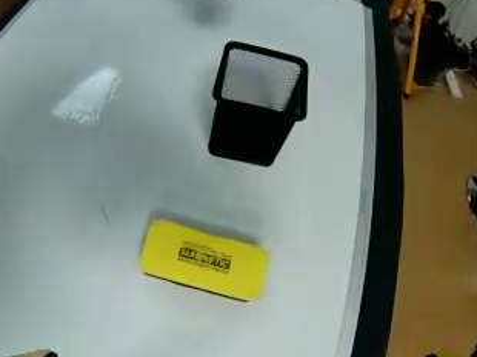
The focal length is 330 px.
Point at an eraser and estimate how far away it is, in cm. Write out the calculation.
Pixel: (202, 259)
Edge pixels: (144, 243), (265, 278)
Size in the image = √((265 − 144)² + (278 − 243)²) = 126 px
True size ≈ 11.0 cm
Distance from the camera = focal length × true size ÷ size in the image = 330 × 11.0 ÷ 126 = 28.8 cm
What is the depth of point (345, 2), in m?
0.49
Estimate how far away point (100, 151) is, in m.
0.32
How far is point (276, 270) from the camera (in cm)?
31.4
